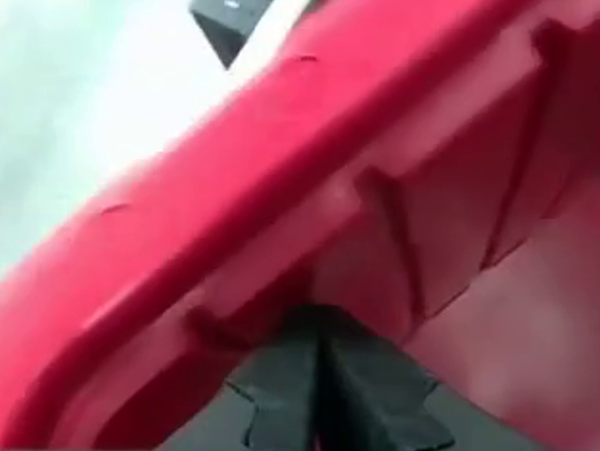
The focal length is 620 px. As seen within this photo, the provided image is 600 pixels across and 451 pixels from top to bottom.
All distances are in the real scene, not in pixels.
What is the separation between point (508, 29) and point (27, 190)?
132.4 centimetres

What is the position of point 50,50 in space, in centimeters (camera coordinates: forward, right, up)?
(134.6, -55.6, 38.9)

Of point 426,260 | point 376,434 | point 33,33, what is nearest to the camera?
point 376,434

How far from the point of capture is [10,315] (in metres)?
0.087

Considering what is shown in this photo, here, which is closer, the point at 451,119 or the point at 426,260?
the point at 451,119

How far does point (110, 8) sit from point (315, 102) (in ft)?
4.587

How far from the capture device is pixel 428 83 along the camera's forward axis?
0.089m

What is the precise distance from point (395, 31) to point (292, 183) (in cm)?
2.6

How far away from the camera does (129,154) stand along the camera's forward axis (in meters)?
1.244

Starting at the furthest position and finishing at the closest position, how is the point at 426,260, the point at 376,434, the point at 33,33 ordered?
the point at 33,33
the point at 426,260
the point at 376,434

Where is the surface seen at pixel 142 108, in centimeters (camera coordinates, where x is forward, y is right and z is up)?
(126.2, -32.5, 24.1)

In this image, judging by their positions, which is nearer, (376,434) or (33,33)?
(376,434)

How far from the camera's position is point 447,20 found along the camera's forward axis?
87mm

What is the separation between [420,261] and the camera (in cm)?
13.9

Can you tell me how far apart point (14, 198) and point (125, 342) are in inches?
52.00

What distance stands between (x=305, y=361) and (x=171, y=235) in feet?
0.082

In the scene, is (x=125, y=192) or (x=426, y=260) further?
(x=426, y=260)

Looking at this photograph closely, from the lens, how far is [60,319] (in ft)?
0.275

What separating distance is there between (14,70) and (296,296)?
4.779 feet

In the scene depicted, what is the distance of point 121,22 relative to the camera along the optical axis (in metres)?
1.323

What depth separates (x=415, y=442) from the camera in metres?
0.061

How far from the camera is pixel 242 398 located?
0.069 meters

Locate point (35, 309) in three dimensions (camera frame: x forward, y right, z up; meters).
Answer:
(0.086, -0.038, -0.012)
